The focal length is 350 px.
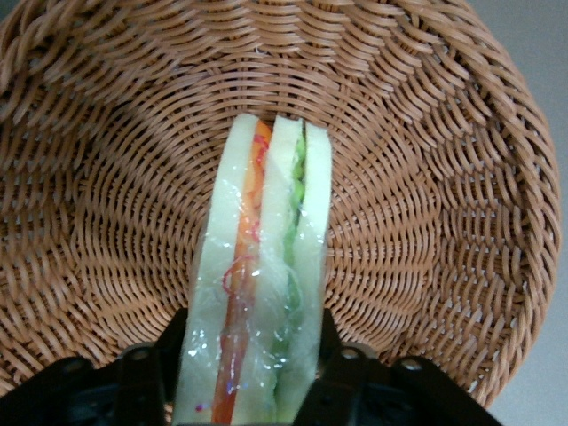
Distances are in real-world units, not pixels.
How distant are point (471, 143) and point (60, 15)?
0.601ft

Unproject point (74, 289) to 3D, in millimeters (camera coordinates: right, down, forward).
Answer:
(-129, 44, 207)

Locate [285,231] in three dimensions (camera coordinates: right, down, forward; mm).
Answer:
(0, 5, 134)

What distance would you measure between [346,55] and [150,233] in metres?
0.142

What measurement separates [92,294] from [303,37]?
19.0 centimetres

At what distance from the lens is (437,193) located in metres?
0.197

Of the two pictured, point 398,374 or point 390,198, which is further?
point 390,198

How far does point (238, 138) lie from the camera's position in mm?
151

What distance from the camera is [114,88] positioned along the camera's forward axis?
0.546 feet

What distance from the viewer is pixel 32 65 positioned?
0.137m

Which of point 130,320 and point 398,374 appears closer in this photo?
point 398,374

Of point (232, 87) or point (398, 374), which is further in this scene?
point (232, 87)

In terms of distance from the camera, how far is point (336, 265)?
0.671ft

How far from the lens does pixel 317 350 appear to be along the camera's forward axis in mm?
127

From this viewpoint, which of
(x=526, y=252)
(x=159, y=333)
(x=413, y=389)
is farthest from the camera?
(x=526, y=252)

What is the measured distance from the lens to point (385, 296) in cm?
21.2

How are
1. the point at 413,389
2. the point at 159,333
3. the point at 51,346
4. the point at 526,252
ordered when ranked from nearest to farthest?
the point at 413,389 < the point at 159,333 < the point at 526,252 < the point at 51,346

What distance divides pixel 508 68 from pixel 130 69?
168mm

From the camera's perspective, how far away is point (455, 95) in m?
0.157

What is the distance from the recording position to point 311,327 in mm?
126

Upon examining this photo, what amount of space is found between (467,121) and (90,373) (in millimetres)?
182

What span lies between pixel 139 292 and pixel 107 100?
0.109m

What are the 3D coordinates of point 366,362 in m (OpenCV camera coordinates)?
(0.026, 0.048, 0.113)
